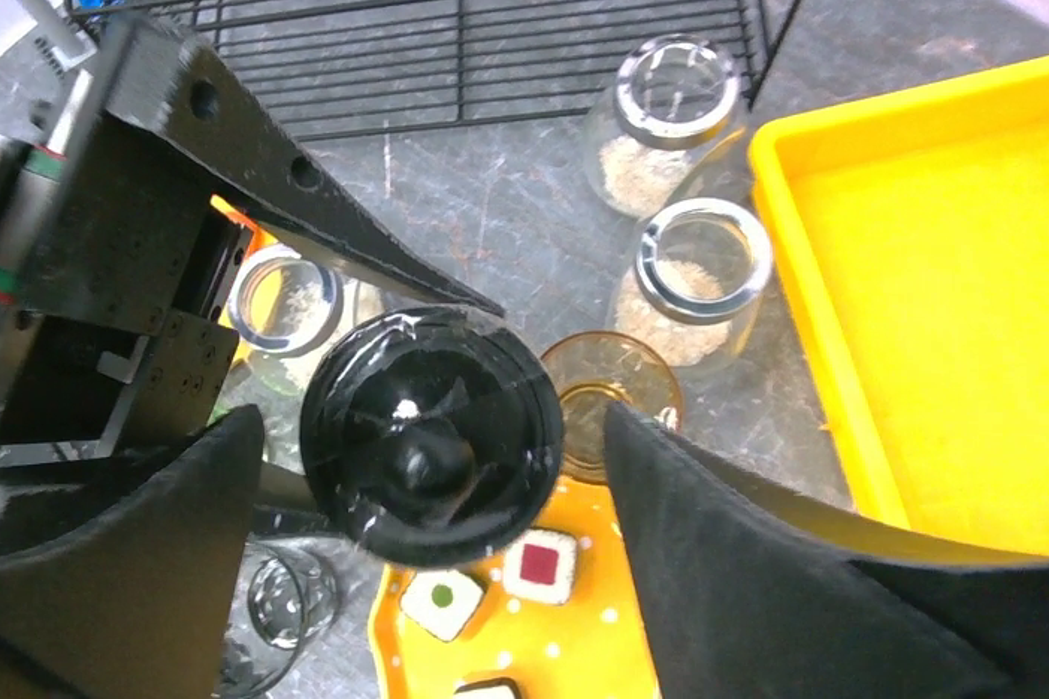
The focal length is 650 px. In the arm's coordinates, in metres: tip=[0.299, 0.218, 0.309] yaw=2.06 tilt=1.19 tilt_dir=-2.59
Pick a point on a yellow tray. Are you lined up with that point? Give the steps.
Yellow tray: pixel (913, 194)
Where the gripper would land if lowered vertically: (431, 416)
Error right in the picture ≈ 0.280 m
Error up in the picture ≈ 0.191 m
Picture right, in the arm's axes = (cos(yaw), sin(yaw)) = (cos(2.06), sin(2.06)) = (-0.470, 0.883)
Picture up, in the arm's axes = (-sin(yaw), cos(yaw)) = (-0.883, -0.470)
Move = error right × picture right + error up × picture up = 0.280 × (-0.470, 0.883) + 0.191 × (-0.883, -0.470) = (-0.300, 0.157) m
Goal = tip + move = (0.299, 0.218) + (-0.300, 0.157) = (-0.001, 0.375) m
Length of the move = √((-0.300)² + 0.157²) = 0.339 m
Lined up (within 0.02 m)? 0.339 ≥ 0.02, so no
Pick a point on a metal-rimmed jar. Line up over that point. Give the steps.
Metal-rimmed jar: pixel (667, 115)
Where the gripper would land if lowered vertically: (431, 416)
Error right in the picture ≈ 0.106 m
Error up in the picture ≈ 0.204 m
Picture right, in the arm's axes = (cos(yaw), sin(yaw)) = (cos(2.06), sin(2.06)) = (-0.470, 0.883)
Picture up, in the arm's axes = (-sin(yaw), cos(yaw)) = (-0.883, -0.470)
Move = error right × picture right + error up × picture up = 0.106 × (-0.470, 0.883) + 0.204 × (-0.883, -0.470) = (-0.230, -0.002) m
Goal = tip + move = (0.299, 0.218) + (-0.230, -0.002) = (0.069, 0.216) m
Length of the move = √((-0.230)² + (-0.002)²) = 0.230 m
Lined up before moving (within 0.02 m)? 0.230 ≥ 0.02, so no
